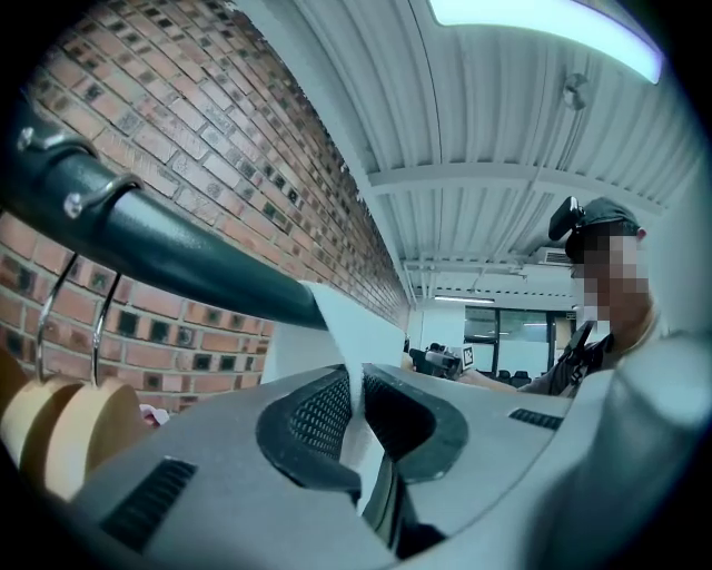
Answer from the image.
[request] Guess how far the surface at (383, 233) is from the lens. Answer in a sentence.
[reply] In this image, the depth of the surface at (383, 233) is roughly 65.4 in.
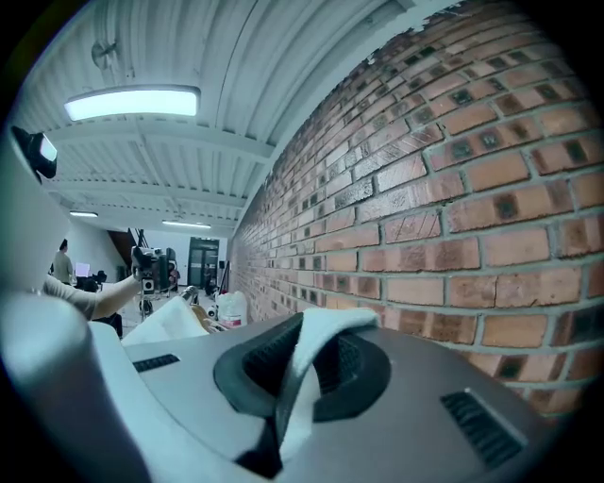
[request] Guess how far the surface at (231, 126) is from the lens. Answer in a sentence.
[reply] In this image, the depth of the surface at (231, 126) is roughly 42.0 in.
